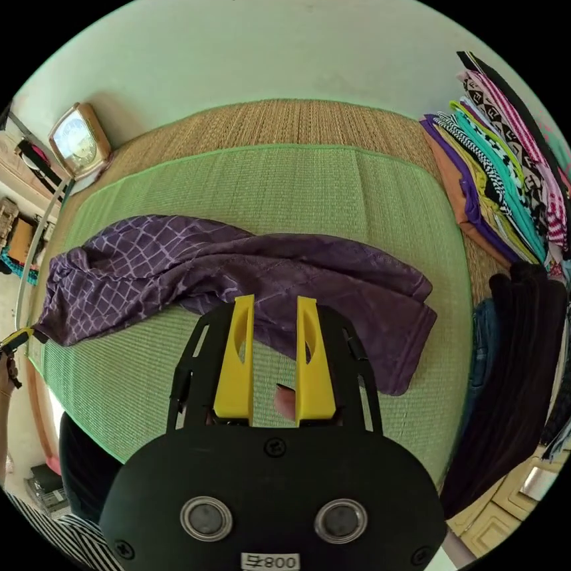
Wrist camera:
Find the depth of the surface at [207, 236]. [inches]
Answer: Approximately 9.0 in
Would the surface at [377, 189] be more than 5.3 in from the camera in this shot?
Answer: Yes
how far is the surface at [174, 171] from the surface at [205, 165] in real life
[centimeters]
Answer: Approximately 7.6 cm
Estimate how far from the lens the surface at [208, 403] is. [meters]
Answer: Approximately 0.055 m
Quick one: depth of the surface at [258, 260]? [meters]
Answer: Approximately 0.203 m
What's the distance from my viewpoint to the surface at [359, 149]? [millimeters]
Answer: Approximately 284 mm
